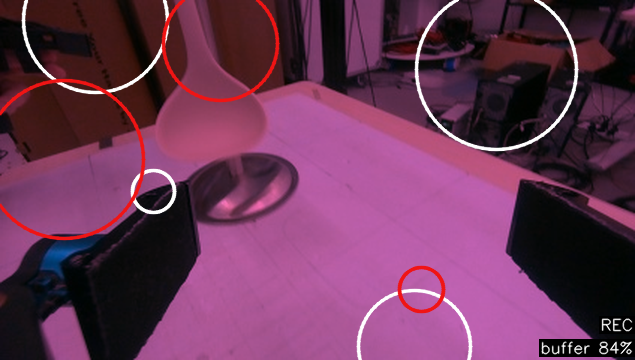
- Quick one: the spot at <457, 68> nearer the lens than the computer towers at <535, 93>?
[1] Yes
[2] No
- [2]
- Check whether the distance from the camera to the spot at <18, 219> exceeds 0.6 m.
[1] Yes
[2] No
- [2]
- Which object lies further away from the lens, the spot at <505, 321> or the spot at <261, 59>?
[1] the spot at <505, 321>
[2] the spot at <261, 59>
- [2]
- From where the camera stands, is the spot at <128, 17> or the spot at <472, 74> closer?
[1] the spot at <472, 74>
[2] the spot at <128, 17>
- [2]
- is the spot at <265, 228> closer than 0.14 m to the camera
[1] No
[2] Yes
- [1]
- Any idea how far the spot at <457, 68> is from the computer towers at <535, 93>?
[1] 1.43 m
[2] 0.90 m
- [1]
